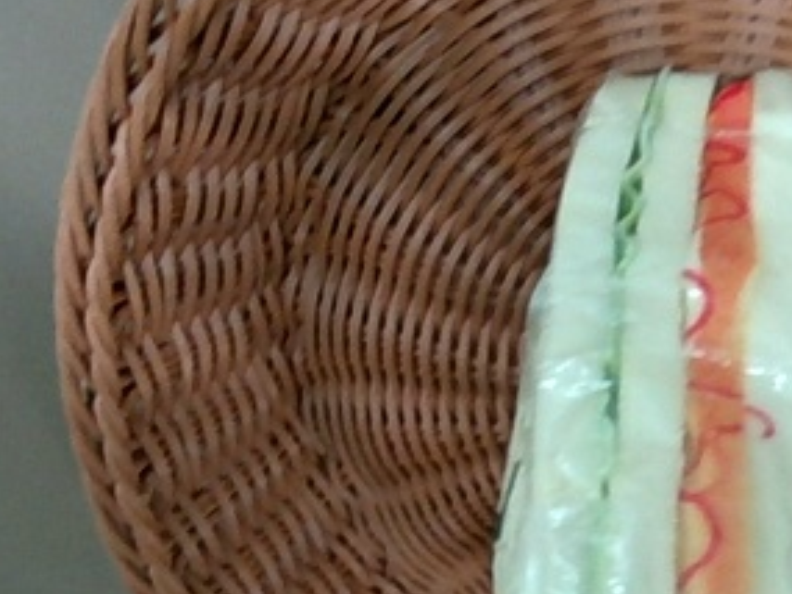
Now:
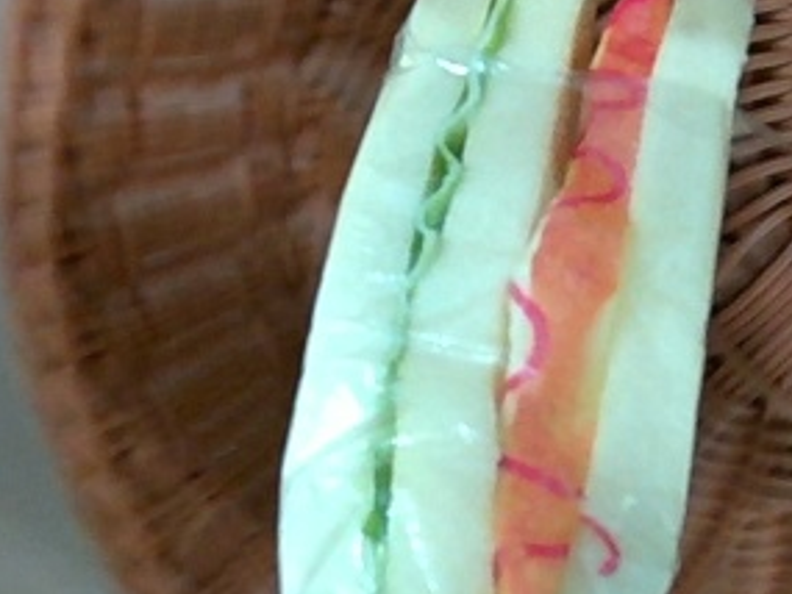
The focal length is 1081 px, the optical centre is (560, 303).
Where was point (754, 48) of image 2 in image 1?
hidden
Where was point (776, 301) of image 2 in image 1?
hidden
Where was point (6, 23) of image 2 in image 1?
[89, 116]
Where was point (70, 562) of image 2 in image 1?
[49, 586]
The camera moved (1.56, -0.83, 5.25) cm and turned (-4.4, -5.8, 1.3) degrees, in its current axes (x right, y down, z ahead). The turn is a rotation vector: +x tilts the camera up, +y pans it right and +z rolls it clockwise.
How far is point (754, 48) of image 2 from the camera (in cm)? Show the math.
In image 1: hidden, so can't triangulate
Depth by eye ≈ 19.9 cm
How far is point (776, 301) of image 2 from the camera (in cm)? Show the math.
In image 1: hidden, so can't triangulate
Depth by eye ≈ 21.3 cm
